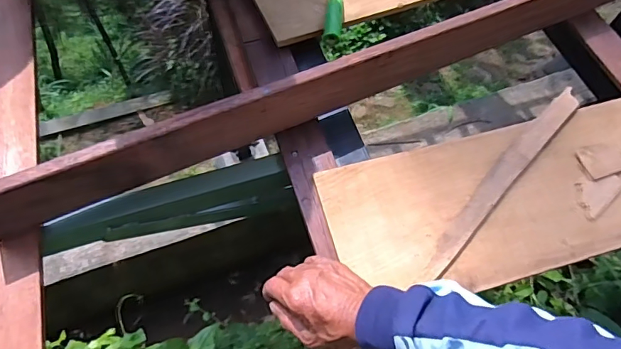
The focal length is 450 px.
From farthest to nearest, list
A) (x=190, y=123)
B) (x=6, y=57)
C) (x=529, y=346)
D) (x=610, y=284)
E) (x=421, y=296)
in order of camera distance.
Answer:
(x=610, y=284), (x=6, y=57), (x=190, y=123), (x=421, y=296), (x=529, y=346)

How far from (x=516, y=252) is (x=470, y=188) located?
9.0 centimetres

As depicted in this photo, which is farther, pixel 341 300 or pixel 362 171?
pixel 362 171

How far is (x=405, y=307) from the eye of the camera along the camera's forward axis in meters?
0.392

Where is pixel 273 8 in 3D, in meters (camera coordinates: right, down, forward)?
(-0.057, -0.259, 0.682)

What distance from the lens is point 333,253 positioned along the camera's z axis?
1.752ft

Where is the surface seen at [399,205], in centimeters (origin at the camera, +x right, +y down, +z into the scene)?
(11.0, 3.7, 55.6)

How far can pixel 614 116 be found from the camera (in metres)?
0.618

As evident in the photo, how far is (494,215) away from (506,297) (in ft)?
1.517

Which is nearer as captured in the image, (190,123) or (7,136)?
(190,123)

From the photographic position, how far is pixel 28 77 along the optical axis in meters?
0.622

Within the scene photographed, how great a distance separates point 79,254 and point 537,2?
8.700 feet

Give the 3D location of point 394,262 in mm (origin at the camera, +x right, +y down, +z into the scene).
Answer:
(97, 99, 523)

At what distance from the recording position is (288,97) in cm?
54.4

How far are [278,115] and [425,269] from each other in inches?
10.11

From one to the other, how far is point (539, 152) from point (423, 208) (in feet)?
0.613

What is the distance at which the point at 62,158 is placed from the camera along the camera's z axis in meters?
0.474

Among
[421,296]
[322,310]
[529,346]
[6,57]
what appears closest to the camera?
[529,346]

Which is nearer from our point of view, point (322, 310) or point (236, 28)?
point (322, 310)

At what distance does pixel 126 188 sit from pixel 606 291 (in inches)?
34.96

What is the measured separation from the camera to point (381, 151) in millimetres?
2830

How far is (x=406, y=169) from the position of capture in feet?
1.902

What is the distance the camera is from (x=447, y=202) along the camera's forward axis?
1.842 ft
